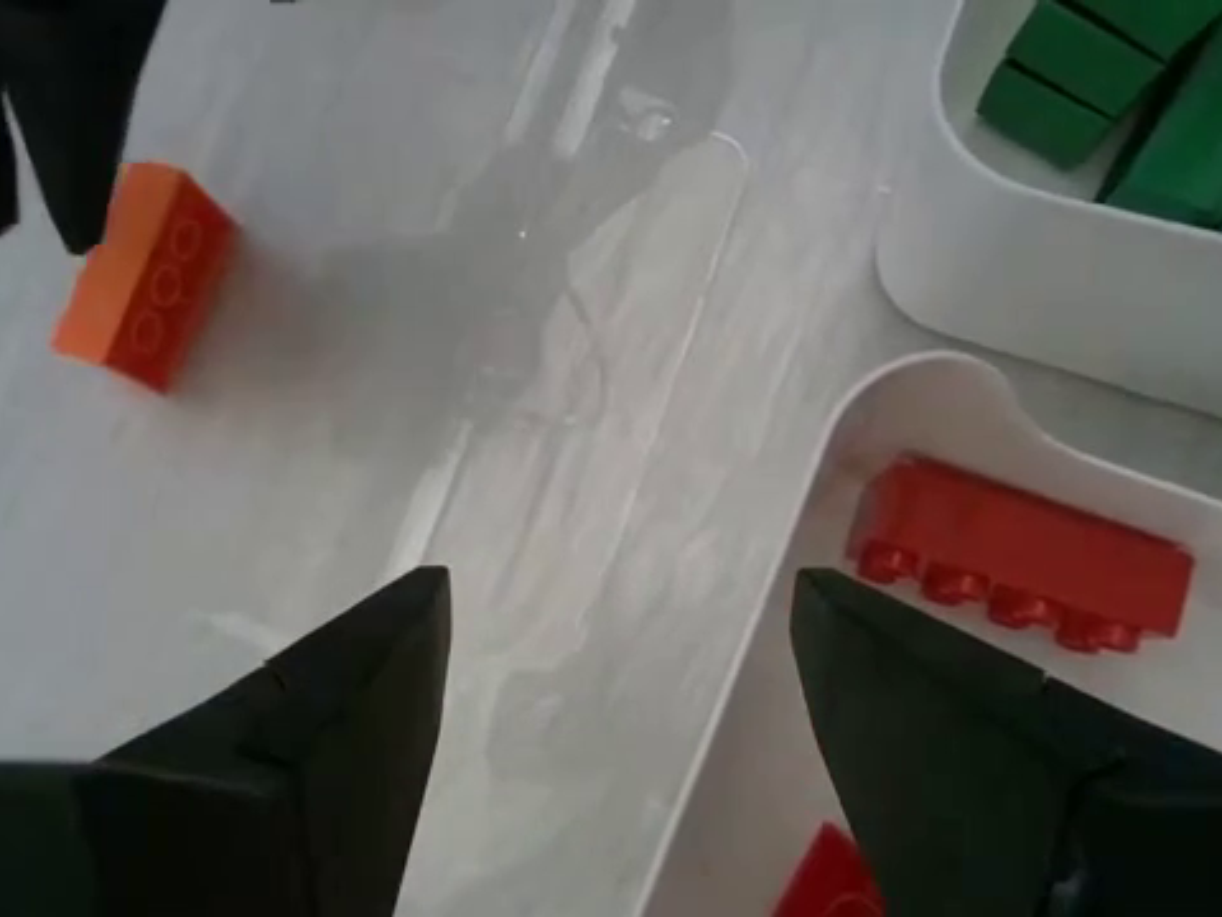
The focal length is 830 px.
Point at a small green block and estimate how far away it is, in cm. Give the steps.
Position in the image: (1027, 110)
Opposite edges: (986, 90), (1095, 149)
Size in pixels = √((1095 - 986)² + (149 - 90)²) = 124 px
Physical size ≈ 3.4 cm
Depth = focal length · physical size / size in pixels = 830 · 3.4 / 124 = 22.8 cm
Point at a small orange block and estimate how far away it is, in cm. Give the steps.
Position in the image: (133, 319)
Opposite edges: (110, 368), (191, 179)
Size in pixels = √((191 - 110)² + (368 - 179)²) = 206 px
Physical size ≈ 6.3 cm
Depth = focal length · physical size / size in pixels = 830 · 6.3 / 206 = 25.4 cm
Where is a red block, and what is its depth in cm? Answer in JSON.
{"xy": [1078, 574], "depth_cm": 18.2}
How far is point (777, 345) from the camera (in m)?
0.243
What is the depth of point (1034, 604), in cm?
18.6
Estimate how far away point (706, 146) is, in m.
0.262
